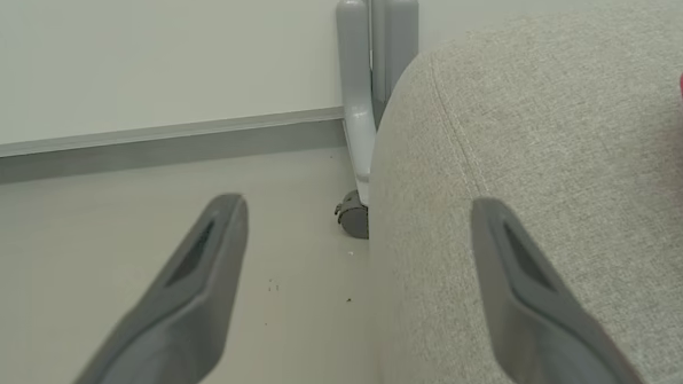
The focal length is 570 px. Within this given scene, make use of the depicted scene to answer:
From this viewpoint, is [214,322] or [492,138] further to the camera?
[492,138]

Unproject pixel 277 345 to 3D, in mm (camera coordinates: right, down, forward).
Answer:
(-66, 160, 591)

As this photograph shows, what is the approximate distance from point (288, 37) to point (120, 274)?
364 millimetres

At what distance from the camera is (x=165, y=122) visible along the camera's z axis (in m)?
0.779

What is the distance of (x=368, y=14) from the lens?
2.352ft

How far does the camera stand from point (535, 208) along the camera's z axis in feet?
0.777

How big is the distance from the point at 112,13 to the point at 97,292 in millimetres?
339

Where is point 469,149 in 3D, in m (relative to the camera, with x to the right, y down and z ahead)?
(0.065, -0.021, 0.285)

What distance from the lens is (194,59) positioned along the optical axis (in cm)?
72.6

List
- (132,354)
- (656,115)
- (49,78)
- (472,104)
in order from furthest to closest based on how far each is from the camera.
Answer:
(49,78) → (472,104) → (656,115) → (132,354)

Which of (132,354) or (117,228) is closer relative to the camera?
(132,354)

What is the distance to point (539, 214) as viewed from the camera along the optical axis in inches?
9.18

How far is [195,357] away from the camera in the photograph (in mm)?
84

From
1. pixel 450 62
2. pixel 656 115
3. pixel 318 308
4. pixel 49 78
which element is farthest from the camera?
pixel 49 78

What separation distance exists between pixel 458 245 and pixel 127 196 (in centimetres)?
64.3

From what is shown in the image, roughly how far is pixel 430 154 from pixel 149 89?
547 millimetres

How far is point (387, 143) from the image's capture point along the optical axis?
1.260ft

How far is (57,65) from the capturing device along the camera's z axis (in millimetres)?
708

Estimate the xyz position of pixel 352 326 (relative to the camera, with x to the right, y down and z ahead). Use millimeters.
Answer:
(11, 142, 602)

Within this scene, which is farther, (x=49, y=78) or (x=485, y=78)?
(x=49, y=78)

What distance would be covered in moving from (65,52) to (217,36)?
7.58 inches

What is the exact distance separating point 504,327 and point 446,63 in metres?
0.289

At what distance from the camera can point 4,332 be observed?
0.625m
